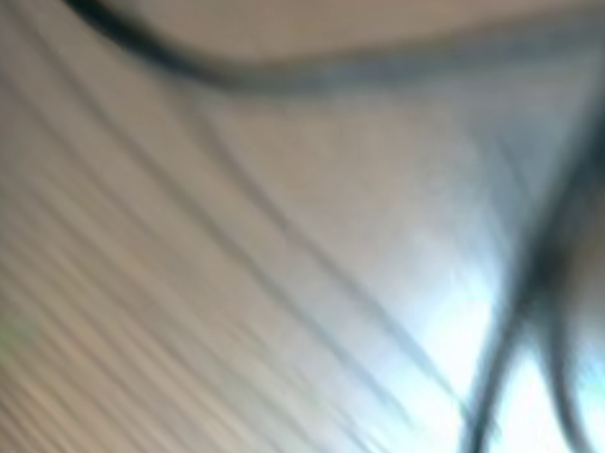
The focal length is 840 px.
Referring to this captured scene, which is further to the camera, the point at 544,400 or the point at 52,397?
the point at 52,397

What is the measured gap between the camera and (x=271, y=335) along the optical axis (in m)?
0.183

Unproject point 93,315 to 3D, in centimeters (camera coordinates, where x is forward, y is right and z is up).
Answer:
(21.5, -5.0, -2.2)

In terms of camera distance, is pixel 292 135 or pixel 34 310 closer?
pixel 292 135

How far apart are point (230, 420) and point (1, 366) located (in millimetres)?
78

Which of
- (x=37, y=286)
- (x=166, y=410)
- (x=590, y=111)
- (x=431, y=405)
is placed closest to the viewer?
(x=590, y=111)

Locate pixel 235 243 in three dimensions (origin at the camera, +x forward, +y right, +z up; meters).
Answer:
(0.186, -0.014, -0.004)

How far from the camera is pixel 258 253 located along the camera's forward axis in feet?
0.599

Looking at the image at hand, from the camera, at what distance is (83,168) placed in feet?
0.694

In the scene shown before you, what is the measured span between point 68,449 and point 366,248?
4.22 inches

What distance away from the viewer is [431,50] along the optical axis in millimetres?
154

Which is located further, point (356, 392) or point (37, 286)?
point (37, 286)

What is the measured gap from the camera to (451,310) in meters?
0.157

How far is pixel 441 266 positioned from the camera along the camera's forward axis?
15.7cm

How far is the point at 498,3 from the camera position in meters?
0.146

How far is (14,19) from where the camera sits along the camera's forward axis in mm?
220

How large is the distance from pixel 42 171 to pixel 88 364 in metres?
0.049

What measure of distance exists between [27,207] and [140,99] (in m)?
0.048

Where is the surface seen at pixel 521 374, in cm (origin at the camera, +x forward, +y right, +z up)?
(14.9, 4.0, -2.7)

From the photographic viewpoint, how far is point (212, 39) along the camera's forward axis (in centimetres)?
18.5

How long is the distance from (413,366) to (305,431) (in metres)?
0.032

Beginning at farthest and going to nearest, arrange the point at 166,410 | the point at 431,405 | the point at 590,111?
the point at 166,410
the point at 431,405
the point at 590,111

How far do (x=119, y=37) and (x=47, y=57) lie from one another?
24mm
